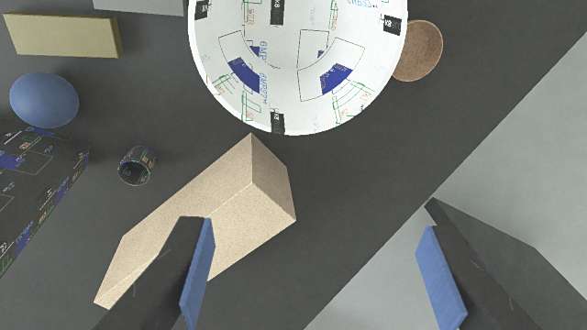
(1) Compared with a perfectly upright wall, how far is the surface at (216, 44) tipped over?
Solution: 22 deg
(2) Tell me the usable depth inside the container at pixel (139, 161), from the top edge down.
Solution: 3.1 centimetres
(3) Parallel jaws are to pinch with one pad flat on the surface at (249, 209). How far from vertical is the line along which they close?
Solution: 0 deg
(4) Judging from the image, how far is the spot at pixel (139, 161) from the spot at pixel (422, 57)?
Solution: 34.7 centimetres
